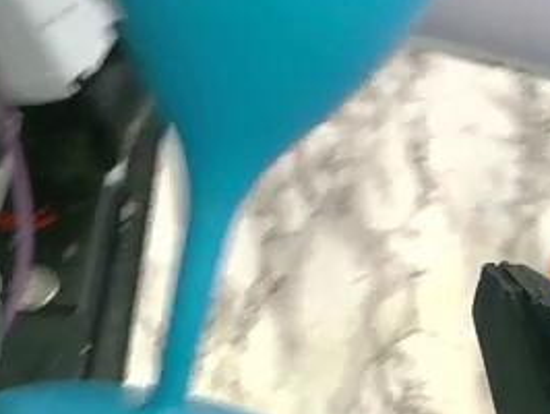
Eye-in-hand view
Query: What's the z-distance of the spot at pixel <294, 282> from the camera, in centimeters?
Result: 61.8 centimeters
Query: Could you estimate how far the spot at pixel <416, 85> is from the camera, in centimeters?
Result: 75.9 centimeters
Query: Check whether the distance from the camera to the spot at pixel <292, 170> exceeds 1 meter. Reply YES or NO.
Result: NO
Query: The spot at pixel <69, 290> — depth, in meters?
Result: 0.563 meters
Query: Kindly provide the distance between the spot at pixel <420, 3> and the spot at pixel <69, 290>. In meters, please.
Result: 0.457 meters
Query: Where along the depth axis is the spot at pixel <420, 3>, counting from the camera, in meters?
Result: 0.149 meters
